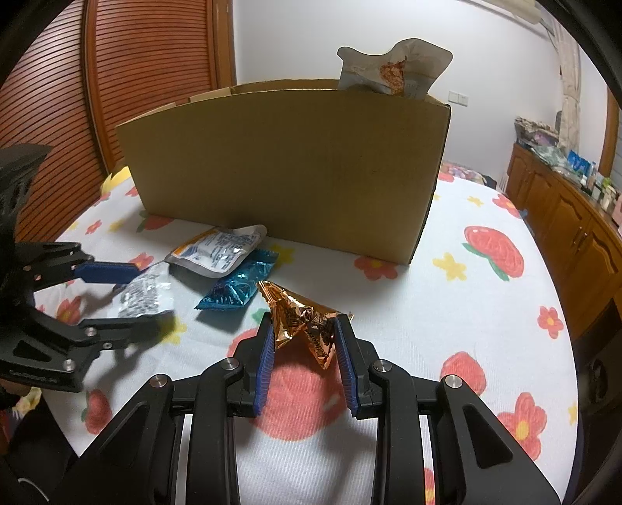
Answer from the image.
(1) Could you work out the distance between the surface at (309, 220) and the surface at (306, 361)? In cm, please.
Solution: Looks like 10.0 centimetres.
(2) the surface at (382, 269) or the surface at (272, 86) nearer to camera
Solution: That's the surface at (382, 269).
(3) Camera distance of the surface at (455, 276)? In cm, please.
Solution: About 16.5 centimetres.
(4) Depth order question: does the surface at (306, 361) come after the surface at (309, 220) going away from the camera? Yes or no?
Solution: No
(5) Where along the depth axis is the surface at (459, 380), counting from the camera? In cm, please.
Solution: About 6.3 centimetres from the camera.
(6) Next, the distance between the surface at (272, 86) and the surface at (279, 396). In cm, please.
Solution: Roughly 39.7 centimetres.
(7) Please tell me the depth of the surface at (279, 396) as seen from the camera. In cm, please.
Solution: The depth is 11.1 centimetres.
